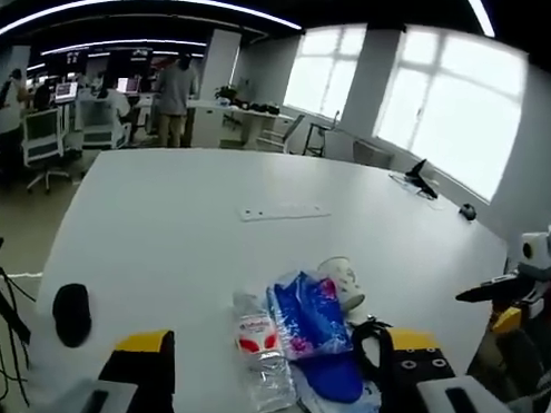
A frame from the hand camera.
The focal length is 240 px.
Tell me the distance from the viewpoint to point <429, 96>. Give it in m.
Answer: Approximately 2.120 meters.
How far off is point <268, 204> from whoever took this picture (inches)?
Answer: Approximately 26.2 inches.
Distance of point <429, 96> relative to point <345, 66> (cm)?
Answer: Approximately 161.6 centimeters.
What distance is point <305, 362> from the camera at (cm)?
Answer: Approximately 25.8 centimeters.
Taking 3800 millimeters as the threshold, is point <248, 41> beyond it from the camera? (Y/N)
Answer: Y.
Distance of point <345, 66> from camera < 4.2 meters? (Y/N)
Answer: Y.
